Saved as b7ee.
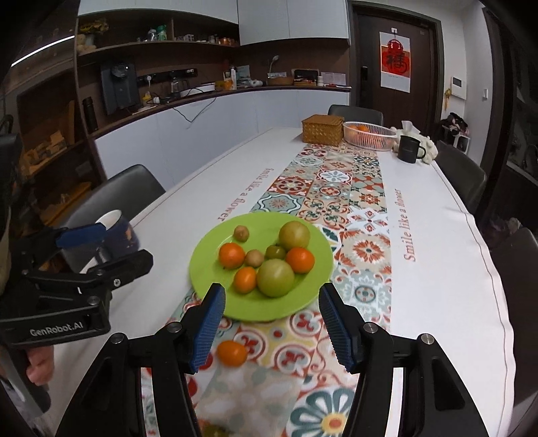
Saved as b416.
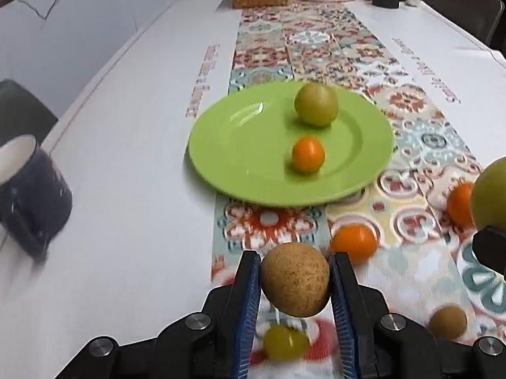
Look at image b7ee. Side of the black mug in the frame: right.
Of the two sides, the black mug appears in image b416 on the left.
